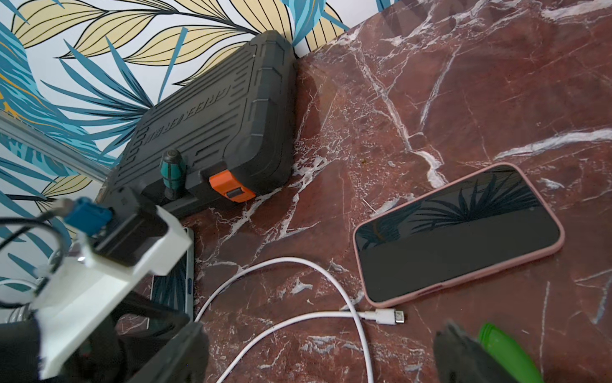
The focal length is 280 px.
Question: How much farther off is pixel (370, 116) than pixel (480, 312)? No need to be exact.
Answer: 6 in

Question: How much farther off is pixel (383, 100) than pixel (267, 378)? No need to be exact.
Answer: 3 in

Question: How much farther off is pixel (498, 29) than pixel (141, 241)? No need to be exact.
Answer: 5 in

